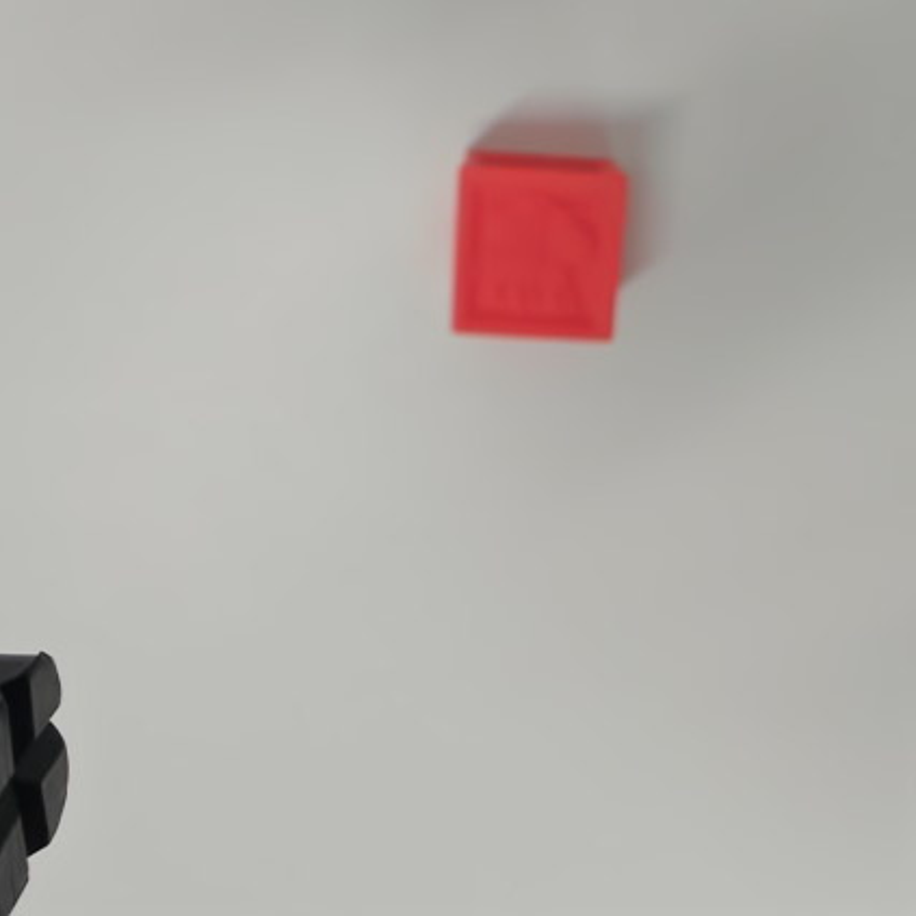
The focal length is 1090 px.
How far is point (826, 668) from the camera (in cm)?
45.5
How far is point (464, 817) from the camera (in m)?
0.481
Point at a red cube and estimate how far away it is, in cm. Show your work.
Position in the image: (540, 221)
Edges: (457, 241), (621, 252)
Size in pixels = √((621 − 457)² + (252 − 241)²) = 164 px
Physical size ≈ 5.3 cm
Distance from the camera = focal length × physical size / size in pixels = 1090 × 5.3 / 164 = 35.2 cm
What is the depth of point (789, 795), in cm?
47.4
